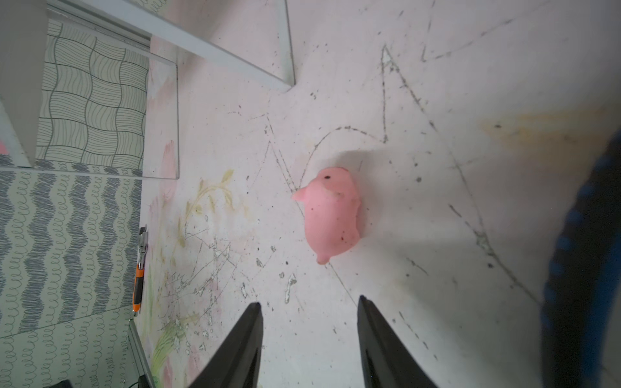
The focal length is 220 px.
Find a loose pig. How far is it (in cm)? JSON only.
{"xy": [331, 215], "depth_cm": 11.0}
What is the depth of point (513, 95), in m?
0.083
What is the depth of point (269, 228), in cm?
18.4
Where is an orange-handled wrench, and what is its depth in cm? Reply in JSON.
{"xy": [138, 279], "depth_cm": 50.5}
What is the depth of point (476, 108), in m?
0.091
